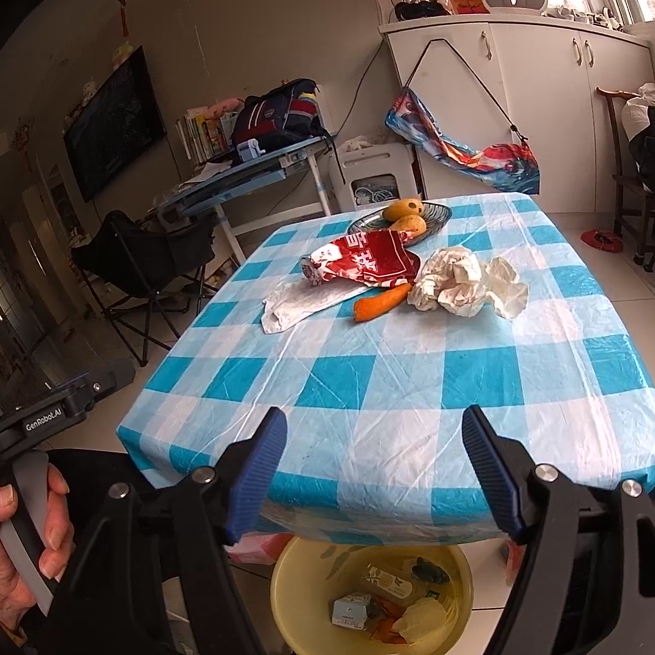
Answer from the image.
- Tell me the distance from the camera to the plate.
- roughly 47.9 centimeters
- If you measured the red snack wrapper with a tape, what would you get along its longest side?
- roughly 12.9 centimeters
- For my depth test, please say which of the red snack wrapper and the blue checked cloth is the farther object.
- the red snack wrapper
